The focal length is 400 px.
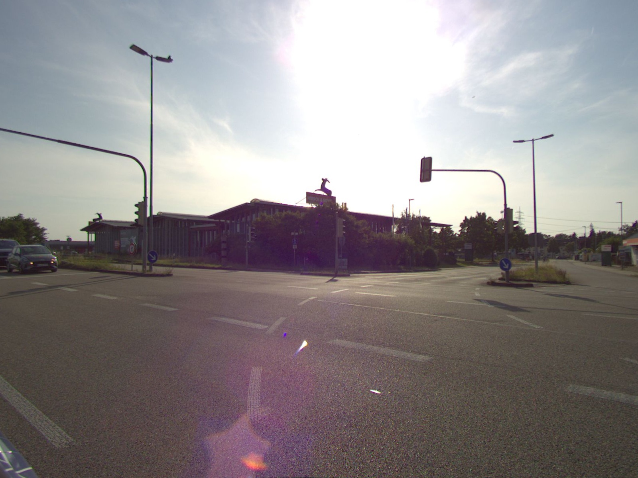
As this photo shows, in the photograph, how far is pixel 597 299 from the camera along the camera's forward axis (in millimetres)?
12501

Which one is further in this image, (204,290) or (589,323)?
(204,290)

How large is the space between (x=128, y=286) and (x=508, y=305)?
40.8 ft

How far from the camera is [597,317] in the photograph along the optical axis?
7989 millimetres

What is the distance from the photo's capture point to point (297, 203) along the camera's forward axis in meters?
51.5

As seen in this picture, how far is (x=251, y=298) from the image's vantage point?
420 inches

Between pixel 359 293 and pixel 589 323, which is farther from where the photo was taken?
pixel 359 293

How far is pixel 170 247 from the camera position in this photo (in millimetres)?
72088

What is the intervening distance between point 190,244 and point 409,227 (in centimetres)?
3684

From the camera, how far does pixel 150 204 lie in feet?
62.5

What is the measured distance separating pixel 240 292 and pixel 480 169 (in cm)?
1350

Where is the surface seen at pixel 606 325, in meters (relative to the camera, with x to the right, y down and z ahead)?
(4.96, 1.45, 7.03)

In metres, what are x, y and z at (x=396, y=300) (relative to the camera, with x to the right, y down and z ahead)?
(2.03, 1.58, 10.50)

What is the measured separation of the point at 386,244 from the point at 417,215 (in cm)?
1518

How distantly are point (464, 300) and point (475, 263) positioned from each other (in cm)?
7426

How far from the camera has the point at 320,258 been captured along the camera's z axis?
135ft

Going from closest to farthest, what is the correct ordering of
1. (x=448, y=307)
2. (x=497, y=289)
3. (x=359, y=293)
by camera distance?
(x=448, y=307) < (x=359, y=293) < (x=497, y=289)

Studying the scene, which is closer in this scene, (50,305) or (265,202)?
(50,305)

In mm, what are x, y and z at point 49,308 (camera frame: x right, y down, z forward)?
(-6374, 1601, 9217)

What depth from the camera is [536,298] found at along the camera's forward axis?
12.2 m

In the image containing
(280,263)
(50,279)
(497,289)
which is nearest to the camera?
(497,289)

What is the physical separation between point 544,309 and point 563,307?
0.89 m

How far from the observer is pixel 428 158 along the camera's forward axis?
70.7 feet
